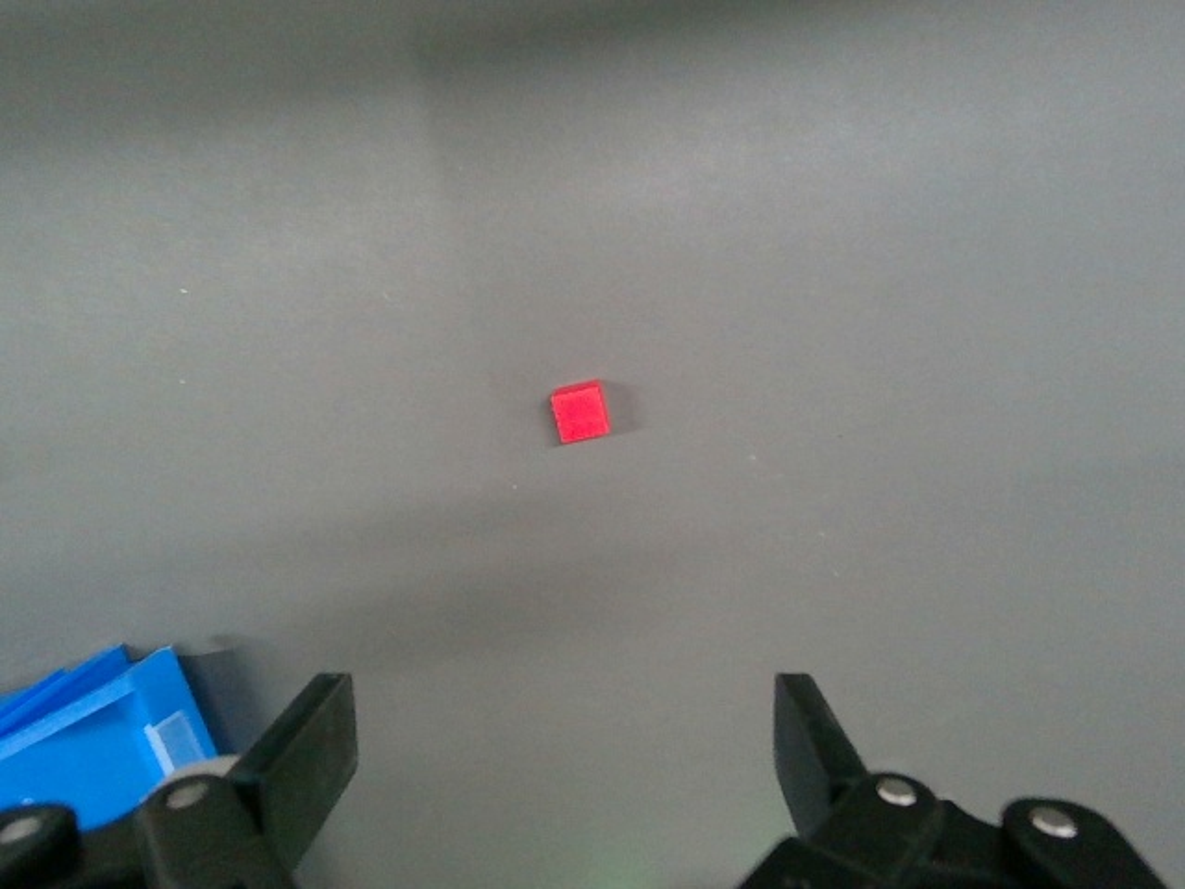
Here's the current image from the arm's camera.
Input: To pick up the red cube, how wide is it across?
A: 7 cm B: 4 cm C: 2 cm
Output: B: 4 cm
